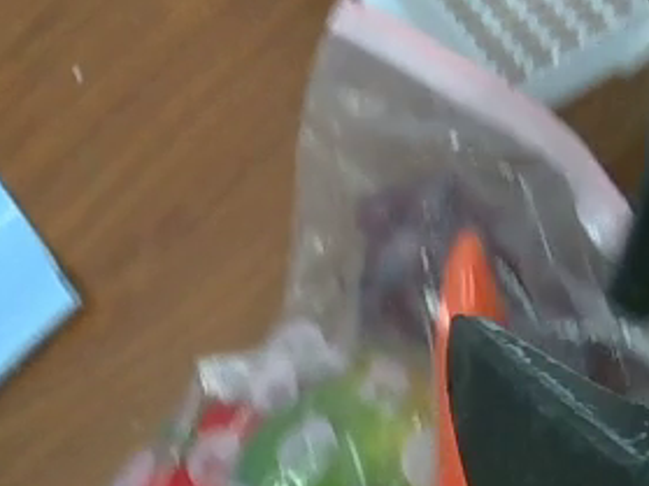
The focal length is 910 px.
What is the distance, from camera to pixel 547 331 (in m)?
0.326

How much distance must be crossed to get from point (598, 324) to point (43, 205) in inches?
13.02

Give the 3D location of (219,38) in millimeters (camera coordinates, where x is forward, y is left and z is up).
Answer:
(523, 62, 120)

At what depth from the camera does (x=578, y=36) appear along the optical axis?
0.466 m

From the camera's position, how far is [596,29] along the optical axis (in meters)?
0.466

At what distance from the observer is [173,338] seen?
1.570 ft

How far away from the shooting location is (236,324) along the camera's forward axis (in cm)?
47.3

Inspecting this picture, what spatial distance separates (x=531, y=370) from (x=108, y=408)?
39.0 centimetres

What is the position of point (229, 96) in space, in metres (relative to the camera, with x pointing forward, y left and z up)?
(0.511, 0.055, 0.084)

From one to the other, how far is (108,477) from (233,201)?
0.159 metres

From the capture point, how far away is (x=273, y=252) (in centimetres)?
47.9

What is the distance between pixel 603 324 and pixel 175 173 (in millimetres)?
269

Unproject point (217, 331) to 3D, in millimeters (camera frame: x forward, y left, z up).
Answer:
(474, 57, -46)

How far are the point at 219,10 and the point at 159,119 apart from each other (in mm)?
76

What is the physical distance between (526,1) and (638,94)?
7.4 centimetres

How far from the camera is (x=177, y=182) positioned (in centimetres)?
50.3

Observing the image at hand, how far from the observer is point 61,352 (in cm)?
49.0

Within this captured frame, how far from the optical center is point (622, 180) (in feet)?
1.478
